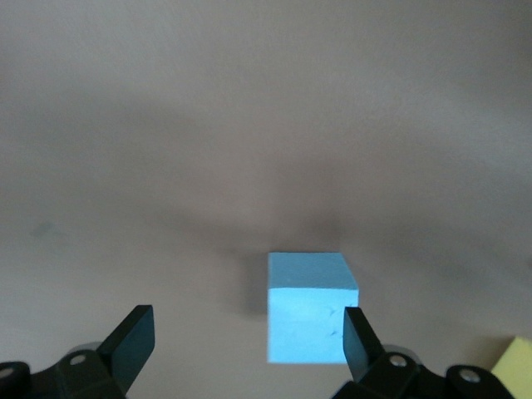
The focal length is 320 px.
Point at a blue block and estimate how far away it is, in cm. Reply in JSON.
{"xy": [311, 286], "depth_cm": 20.2}
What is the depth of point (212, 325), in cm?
28.3
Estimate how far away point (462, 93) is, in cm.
23.3
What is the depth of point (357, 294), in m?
0.200
